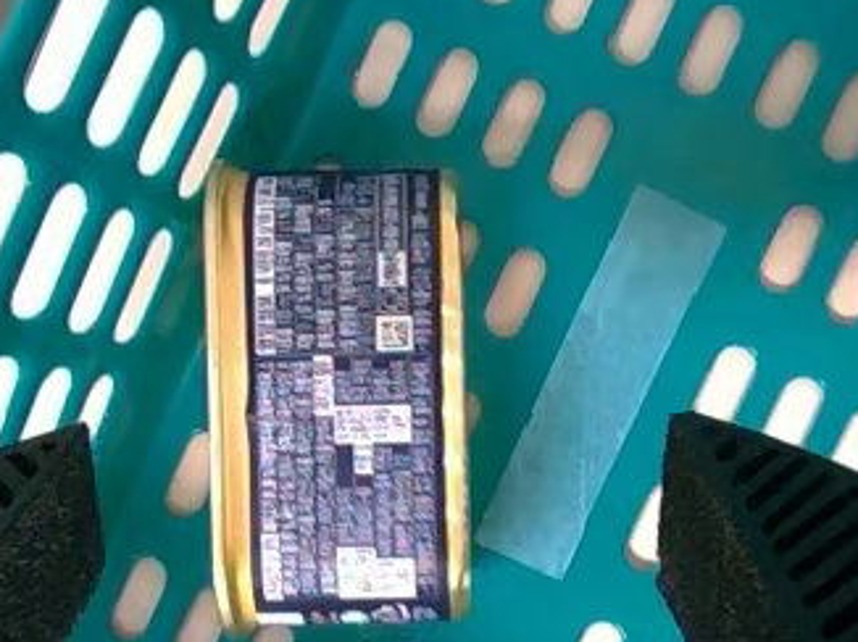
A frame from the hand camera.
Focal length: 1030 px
What's the camera depth reading for the gold-edged can? -> 8.0 in, roughly.
what length is the gold-edged can -> It's 3.6 in long.
Teleop here, how wide is the gold-edged can so I can set the jaws? -> Best guess: 2.0 in.
